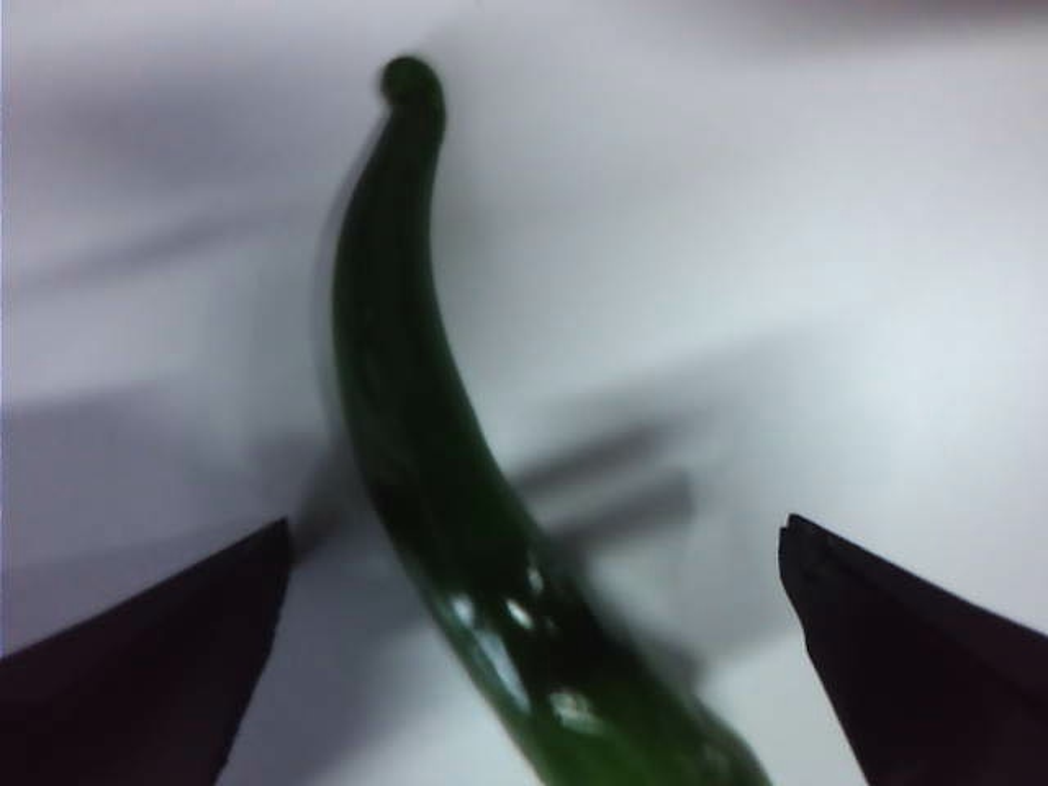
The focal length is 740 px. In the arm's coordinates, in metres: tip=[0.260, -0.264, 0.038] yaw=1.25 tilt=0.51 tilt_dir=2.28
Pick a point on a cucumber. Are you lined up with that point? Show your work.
Cucumber: at (436, 460)
Going straight down, the gripper lands at: (536, 544)
Error right in the picture ≈ -0.020 m
Error up in the picture ≈ 0.016 m
Picture right, in the arm's axes = (cos(yaw), sin(yaw)) = (cos(1.25), sin(1.25)) = (0.315, 0.949)
Picture up, in the arm's axes = (-sin(yaw), cos(yaw)) = (-0.949, 0.315)
Move = error right · picture right + error up · picture up = -0.020 · (0.315, 0.949) + 0.016 · (-0.949, 0.315) = (-0.021, -0.014) m
New position = tip + move = (0.260, -0.264) + (-0.021, -0.014) = (0.239, -0.278) m
Length of the move = √((-0.021)² + (-0.014)²) = 0.025 m
Lined up (within 0.02 m)? 0.025 ≥ 0.02, so no
